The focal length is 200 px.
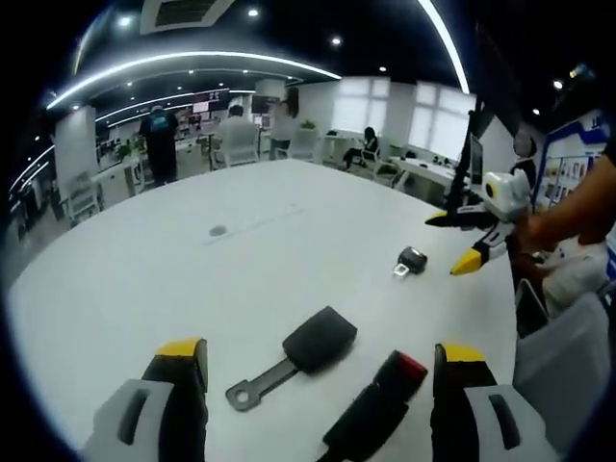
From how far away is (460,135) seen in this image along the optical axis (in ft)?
10.349

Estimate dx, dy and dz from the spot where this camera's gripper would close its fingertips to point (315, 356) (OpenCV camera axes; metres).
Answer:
(-0.005, 0.053, 0.074)

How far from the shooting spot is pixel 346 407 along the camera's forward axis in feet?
0.515

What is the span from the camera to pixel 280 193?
596mm

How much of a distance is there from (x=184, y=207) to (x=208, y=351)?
446mm

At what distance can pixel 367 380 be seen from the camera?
0.183 m

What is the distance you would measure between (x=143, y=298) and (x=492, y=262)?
0.773m

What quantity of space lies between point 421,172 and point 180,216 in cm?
198.6

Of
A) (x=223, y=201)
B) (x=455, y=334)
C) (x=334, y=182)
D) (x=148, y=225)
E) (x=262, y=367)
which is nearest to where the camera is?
(x=262, y=367)

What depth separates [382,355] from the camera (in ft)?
0.689

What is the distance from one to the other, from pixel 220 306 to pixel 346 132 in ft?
18.165

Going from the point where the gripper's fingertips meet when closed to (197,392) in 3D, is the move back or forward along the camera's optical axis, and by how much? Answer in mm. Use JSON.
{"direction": "back", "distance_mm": 58}

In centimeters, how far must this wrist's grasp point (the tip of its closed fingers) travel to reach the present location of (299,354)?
9.0

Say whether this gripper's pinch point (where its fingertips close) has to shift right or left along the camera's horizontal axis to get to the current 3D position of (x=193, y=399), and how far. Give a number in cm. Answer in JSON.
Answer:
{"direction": "left", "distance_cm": 5.2}

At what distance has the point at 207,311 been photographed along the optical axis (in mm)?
229

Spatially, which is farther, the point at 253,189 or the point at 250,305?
the point at 253,189

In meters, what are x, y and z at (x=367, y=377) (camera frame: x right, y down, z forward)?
(0.055, 0.142, 0.186)

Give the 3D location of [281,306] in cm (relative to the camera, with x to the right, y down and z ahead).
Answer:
(-4.6, 7.7, 25.9)

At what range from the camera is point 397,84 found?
3424 mm

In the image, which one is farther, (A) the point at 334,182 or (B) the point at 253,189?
(A) the point at 334,182

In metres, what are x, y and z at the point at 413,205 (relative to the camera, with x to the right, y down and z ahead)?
(0.351, -0.153, 0.671)

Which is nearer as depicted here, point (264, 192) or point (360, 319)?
point (360, 319)

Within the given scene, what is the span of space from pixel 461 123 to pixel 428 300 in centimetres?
493.9

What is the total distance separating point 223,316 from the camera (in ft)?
0.752

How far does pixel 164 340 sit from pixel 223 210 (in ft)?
1.175

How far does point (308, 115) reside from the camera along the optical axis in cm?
505.5

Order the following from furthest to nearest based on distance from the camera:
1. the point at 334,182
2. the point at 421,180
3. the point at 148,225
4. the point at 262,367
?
1. the point at 421,180
2. the point at 334,182
3. the point at 148,225
4. the point at 262,367
